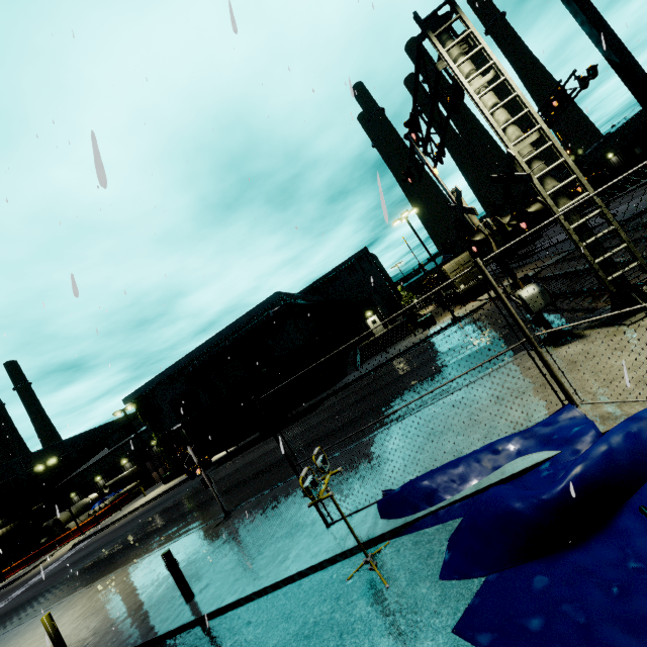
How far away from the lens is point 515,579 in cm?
354

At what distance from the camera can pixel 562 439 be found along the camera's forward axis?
5008 millimetres

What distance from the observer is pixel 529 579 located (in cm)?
345

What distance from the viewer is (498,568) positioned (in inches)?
148

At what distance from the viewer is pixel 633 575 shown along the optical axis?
9.64 ft

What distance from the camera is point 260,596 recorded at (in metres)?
6.07

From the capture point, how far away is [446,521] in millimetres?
5059

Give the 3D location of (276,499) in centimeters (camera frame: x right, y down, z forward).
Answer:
(-148, 555, 1017)

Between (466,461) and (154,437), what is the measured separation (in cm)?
3858

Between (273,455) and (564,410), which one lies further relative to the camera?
(273,455)

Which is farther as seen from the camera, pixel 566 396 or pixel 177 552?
pixel 177 552

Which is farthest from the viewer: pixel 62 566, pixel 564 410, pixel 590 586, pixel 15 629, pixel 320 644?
pixel 62 566

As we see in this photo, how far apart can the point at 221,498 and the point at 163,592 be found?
742cm

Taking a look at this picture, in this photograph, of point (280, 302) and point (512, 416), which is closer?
point (512, 416)

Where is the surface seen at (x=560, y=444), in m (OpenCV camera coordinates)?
(3.63, 1.85, 4.95)

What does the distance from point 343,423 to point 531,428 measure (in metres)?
11.0

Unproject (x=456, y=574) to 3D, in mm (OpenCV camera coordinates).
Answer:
(1650, 3118, 4016)

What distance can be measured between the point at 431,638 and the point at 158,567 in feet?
35.6

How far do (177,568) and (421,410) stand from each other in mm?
7473

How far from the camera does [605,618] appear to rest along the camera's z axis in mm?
2764

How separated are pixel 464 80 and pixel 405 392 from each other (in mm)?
11034

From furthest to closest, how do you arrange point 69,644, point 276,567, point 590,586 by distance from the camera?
point 69,644 > point 276,567 > point 590,586

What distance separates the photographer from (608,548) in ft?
10.8
